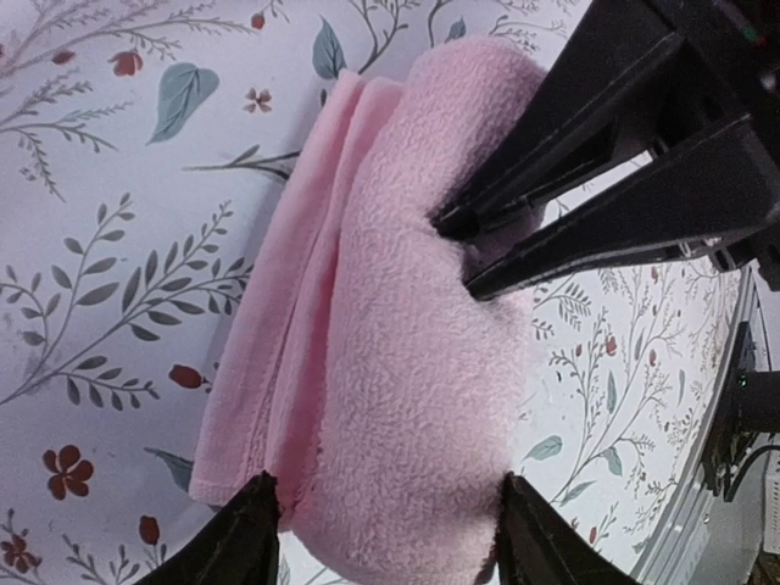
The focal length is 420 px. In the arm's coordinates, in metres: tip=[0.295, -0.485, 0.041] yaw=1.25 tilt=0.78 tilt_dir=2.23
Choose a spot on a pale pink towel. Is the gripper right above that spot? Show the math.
Pale pink towel: at (369, 384)
Spot straight below the gripper: (388, 496)
Error right in the image ≈ -0.009 m
Error up in the image ≈ 0.030 m
Image right, in the arm's axes = (cos(yaw), sin(yaw)) = (cos(1.25), sin(1.25)) = (0.315, 0.949)
Image up, in the arm's axes = (-sin(yaw), cos(yaw)) = (-0.949, 0.315)
Move = error right · image right + error up · image up = -0.009 · (0.315, 0.949) + 0.030 · (-0.949, 0.315) = (-0.031, 0.001) m
New position = tip + move = (0.295, -0.485) + (-0.031, 0.001) = (0.264, -0.484) m
Distance to move = √((-0.031)² + 0.001²) = 0.031 m
Lined up (within 0.02 m)? 0.031 ≥ 0.02, so no
